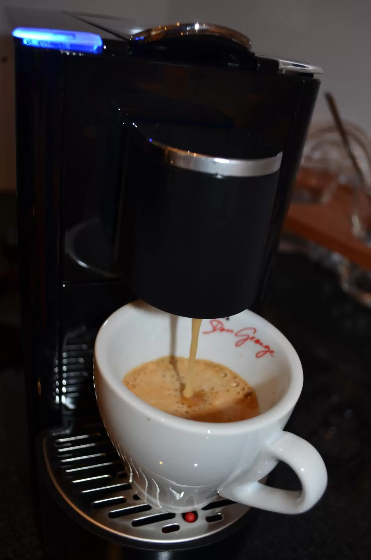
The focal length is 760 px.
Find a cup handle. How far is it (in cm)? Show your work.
Position in the image: (280, 497)
Edge pixels: (235, 501), (322, 458)
Size in the image = sqrt((322 - 235)^2 + (501 - 458)^2) = 97 px
Real size ≈ 4.1 cm
Distance = focal length * real size / size in the image = 760 * 4.1 / 97 = 32.1 cm
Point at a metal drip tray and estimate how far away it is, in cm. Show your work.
Position in the image: (116, 497)
Edge pixels: (42, 451), (215, 535)
Size in the image = sqrt((215 - 42)^2 + (535 - 451)^2) = 192 px
Real size ≈ 9.1 cm
Distance = focal length * real size / size in the image = 760 * 9.1 / 192 = 36.0 cm
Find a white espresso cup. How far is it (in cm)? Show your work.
Position in the image: (205, 446)
Edge pixels: (99, 331), (315, 501)
Size in the image = sqrt((315 - 99)^2 + (501 - 331)^2) = 275 px
Real size ≈ 12.0 cm
Distance = focal length * real size / size in the image = 760 * 12.0 / 275 = 33.2 cm
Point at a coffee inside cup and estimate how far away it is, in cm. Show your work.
Position in the image: (206, 390)
Edge pixels: (126, 375), (257, 403)
Size in the image = sqrt((257 - 126)^2 + (403 - 375)^2) = 134 px
Real size ≈ 6.5 cm
Distance = focal length * real size / size in the image = 760 * 6.5 / 134 = 36.9 cm
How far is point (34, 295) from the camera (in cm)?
34.7
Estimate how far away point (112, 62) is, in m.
0.310
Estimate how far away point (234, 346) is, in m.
0.380
